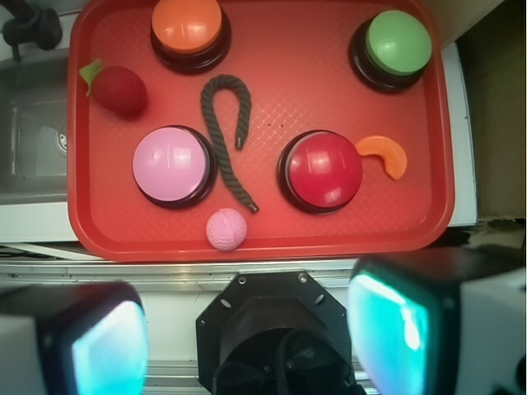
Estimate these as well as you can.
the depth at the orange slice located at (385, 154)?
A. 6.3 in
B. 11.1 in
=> B
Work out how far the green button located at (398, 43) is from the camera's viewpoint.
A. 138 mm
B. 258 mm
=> B
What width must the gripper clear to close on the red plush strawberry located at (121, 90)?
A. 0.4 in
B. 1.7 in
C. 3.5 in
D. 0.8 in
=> B
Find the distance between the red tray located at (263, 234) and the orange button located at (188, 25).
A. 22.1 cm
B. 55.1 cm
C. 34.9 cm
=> A
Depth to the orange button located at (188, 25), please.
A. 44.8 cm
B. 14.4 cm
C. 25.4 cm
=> C
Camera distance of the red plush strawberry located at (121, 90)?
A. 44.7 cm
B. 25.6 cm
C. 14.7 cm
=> B
